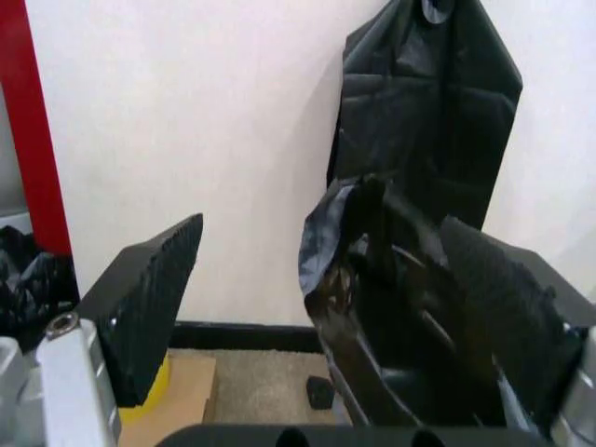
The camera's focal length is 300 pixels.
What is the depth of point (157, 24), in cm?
44.4
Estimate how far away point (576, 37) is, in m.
0.491
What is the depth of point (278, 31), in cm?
45.9
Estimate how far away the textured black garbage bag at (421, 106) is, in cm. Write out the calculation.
Actual size ≈ 27.5 cm
Endpoints: (341, 96), (512, 119)
Size in the image = √((512 − 341)² + (119 − 96)²) = 173 px
Depth = focal length × actual size ÷ size in the image = 300 × 27.5 ÷ 173 = 47.7 cm
